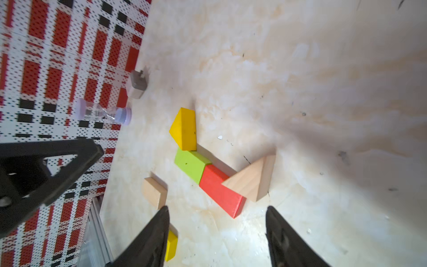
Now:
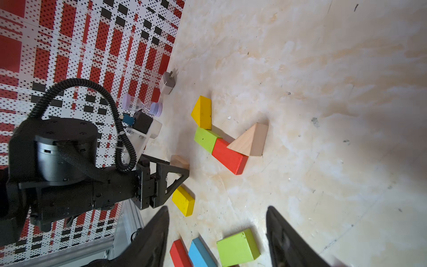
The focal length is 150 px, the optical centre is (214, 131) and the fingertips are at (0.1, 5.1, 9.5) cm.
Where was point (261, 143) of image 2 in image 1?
[268, 179]
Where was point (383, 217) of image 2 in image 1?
out of view
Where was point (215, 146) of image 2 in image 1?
[203, 176]
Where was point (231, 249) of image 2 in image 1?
out of view
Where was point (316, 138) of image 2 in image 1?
[346, 180]
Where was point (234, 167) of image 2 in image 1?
[231, 209]
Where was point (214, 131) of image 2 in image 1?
[201, 152]
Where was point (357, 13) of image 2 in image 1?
[402, 15]
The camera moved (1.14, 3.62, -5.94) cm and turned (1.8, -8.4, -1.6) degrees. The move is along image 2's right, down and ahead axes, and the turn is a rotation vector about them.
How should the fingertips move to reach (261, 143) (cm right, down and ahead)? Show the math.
Same point in image 1: (268, 179)
Lens distortion: small
With the camera's turn undone = (268, 179) rotated by (-1.8, 8.4, 1.6) degrees = (294, 190)
Shift in y = 190 − 143 = 47 px
Pixels from centre = 190 − 131 = 59 px
Depth = (focal length × move down − pixels from centre × move ahead) / shift = (150 × 3.62 − 59 × (-5.94)) / 47 = (543 − (-350.46)) / 47 = 893.46 / 47 = 19.0 cm
Right of the camera = (x − centre x) × depth / focal length = (261 − 214) × 19.0 / 150 = 6.0 cm
Down from the camera = (y − centre y) × depth / focal length = (143 − 131) × 19.0 / 150 = 1.5 cm
From the fingertips = (right, down, depth) − fingertips = (6.0, 1.5, 19.0) − (0.1, 5.1, 9.5) = (5.9, -3.6, 9.5) cm
Between the fingers? no
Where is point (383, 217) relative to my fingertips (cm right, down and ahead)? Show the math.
Same point in image 1: out of view, so can't triangulate
Depth ≈ 12.1 cm
Right of the camera ≈ 13.7 cm
Down from the camera ≈ 6.5 cm
From the fingertips = (right, down, depth) − fingertips = (13.7, 6.5, 12.1) − (0.1, 5.1, 9.5) = (13.6, 1.4, 2.6) cm
Between the fingers? no
